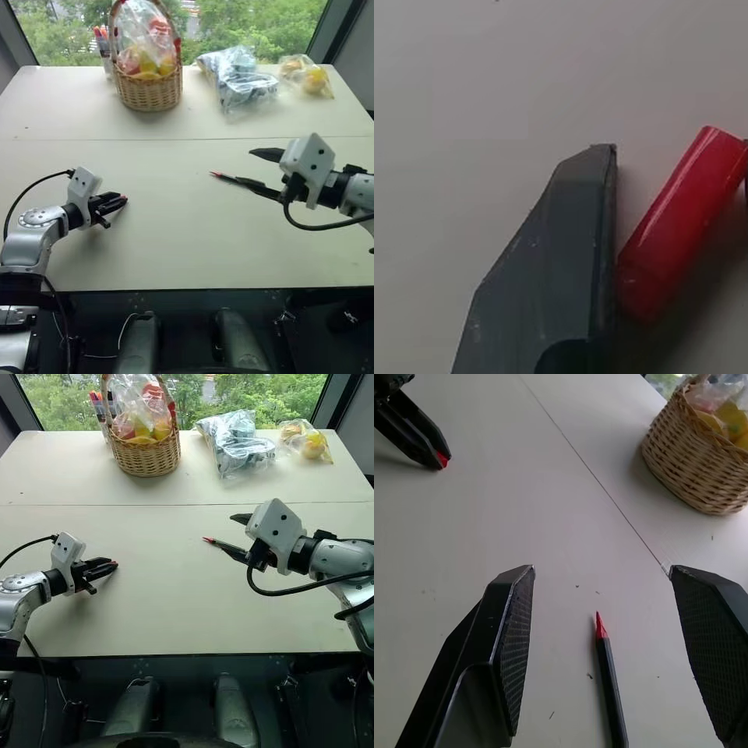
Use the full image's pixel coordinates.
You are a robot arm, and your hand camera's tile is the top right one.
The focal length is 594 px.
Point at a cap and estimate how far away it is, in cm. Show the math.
Position in the image: (682, 219)
Edges: (624, 307), (734, 137)
Size in pixels = √((734 - 624)² + (307 - 137)²) = 202 px
Actual size ≈ 3.2 cm
Distance from the camera = focal length × actual size / size in pixels = 594 × 3.2 / 202 = 9.4 cm
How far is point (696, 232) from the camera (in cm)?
8.8
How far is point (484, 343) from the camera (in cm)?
6.1
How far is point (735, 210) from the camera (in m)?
0.101
